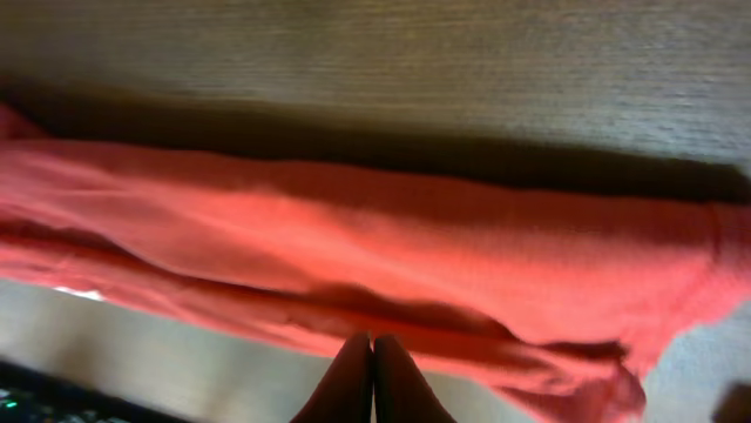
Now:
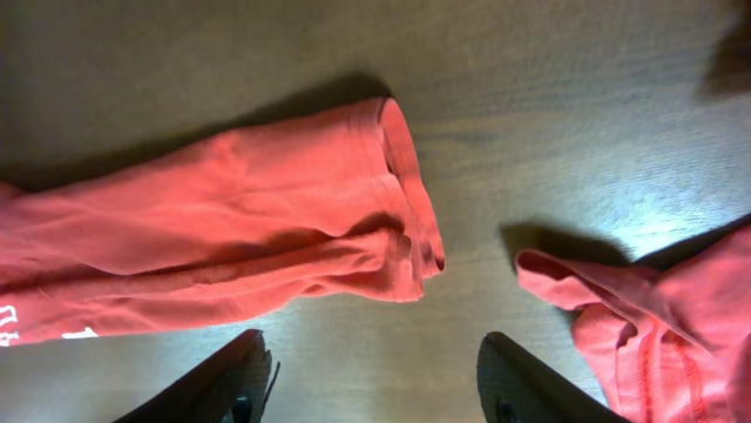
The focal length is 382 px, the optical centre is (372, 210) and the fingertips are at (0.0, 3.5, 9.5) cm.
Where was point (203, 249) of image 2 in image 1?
[305, 282]
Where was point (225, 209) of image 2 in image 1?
[358, 249]
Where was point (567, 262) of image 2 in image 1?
out of view
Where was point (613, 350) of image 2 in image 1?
out of view
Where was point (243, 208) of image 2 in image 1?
[388, 256]
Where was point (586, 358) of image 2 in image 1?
out of view
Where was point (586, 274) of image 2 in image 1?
out of view
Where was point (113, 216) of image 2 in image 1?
[174, 207]
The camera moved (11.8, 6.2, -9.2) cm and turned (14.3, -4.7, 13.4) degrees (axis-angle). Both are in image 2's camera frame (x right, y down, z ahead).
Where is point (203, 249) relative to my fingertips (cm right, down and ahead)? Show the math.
In image 1: (305, 282)
Lens distortion: small
Without the rotation = (305, 282) rotated by (-14.3, 4.7, -13.4) degrees = (364, 397)
Disparity in x = 364 - 203 = 161 px
Pixels from centre = 364 - 372 = -8 px
Depth = (focal length * move right - pixels from centre * move ahead) / disparity = (382 * 11.8 - (-8) * (-9.2)) / 161 = (4507.6 - 73.6) / 161 = 4434 / 161 = 27.5 cm
Right of the camera = (x - centre x) * depth / focal length = (203 - 372) * 27.5 / 382 = -12.2 cm
Down from the camera = (y - centre y) * depth / focal length = (249 - 210) * 27.5 / 382 = 2.8 cm
From the fingertips = (right, down, depth) - fingertips = (-12.2, 2.8, 27.5) - (0.0, 3.5, 9.5) = (-12.2, -0.7, 18.0) cm
Between the fingers? no
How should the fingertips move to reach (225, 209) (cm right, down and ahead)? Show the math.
In image 1: (358, 249)
Lens distortion: small
Without the rotation = (358, 249) rotated by (-14.3, 4.7, -13.4) degrees = (411, 348)
Disparity in x = 411 - 225 = 186 px
Pixels from centre = 411 - 372 = 39 px
Depth = (focal length * move right - pixels from centre * move ahead) / disparity = (382 * 11.8 - 39 * (-9.2)) / 186 = (4507.6 - (-358.8)) / 186 = 4866.4 / 186 = 26.2 cm
Right of the camera = (x - centre x) * depth / focal length = (225 - 372) * 26.2 / 382 = -10.1 cm
Down from the camera = (y - centre y) * depth / focal length = (209 - 210) * 26.2 / 382 = -0.1 cm
From the fingertips = (right, down, depth) - fingertips = (-10.1, -0.1, 26.2) - (0.0, 3.5, 9.5) = (-10.1, -3.6, 16.7) cm
Between the fingers? no
